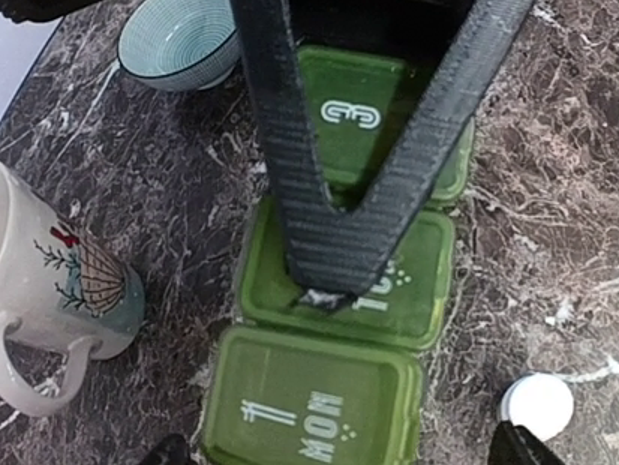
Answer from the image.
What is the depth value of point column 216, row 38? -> 0.401 m
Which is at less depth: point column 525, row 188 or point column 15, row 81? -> point column 525, row 188
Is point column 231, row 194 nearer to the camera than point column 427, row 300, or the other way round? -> point column 427, row 300
